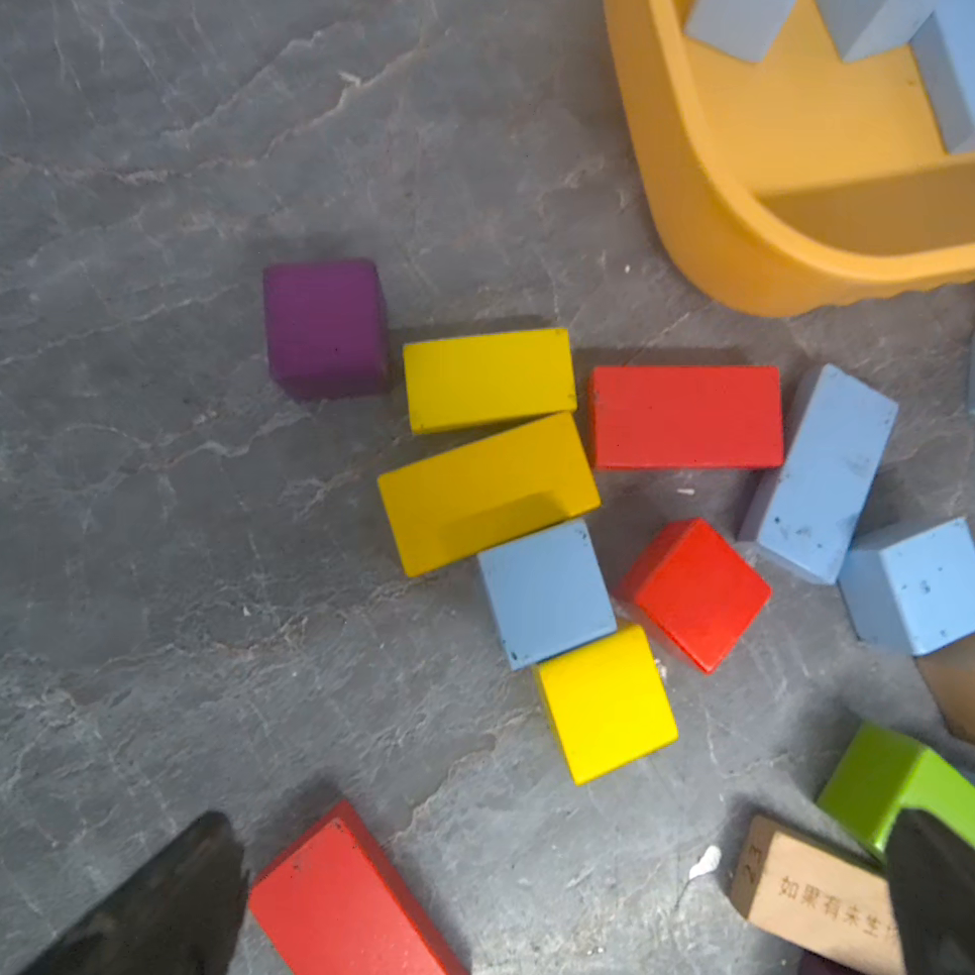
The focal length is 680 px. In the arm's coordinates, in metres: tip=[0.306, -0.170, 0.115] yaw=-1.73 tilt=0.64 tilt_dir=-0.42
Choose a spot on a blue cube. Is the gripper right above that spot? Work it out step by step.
Blue cube: pixel (546, 590)
Spot straight below the gripper: (495, 675)
Gap right in the image ≈ 0.011 m
Gap up in the image ≈ 0.024 m
Image right, in the arm's axes = (cos(yaw), sin(yaw)) = (cos(-1.73), sin(-1.73)) = (-0.159, -0.987)
Image up, in the arm's axes = (-sin(yaw), cos(yaw)) = (0.987, -0.159)
Move = gap right * image right + gap up * image up = 0.011 * (-0.159, -0.987) + 0.024 * (0.987, -0.159) = (0.022, -0.015) m
Target = tip + move = (0.306, -0.170) + (0.022, -0.015) = (0.328, -0.185) m
Length of the move = sqrt(0.022^2 + (-0.015)^2) = 0.027 m
Lined up (within 0.02 m)? 0.027 >= 0.02, so no
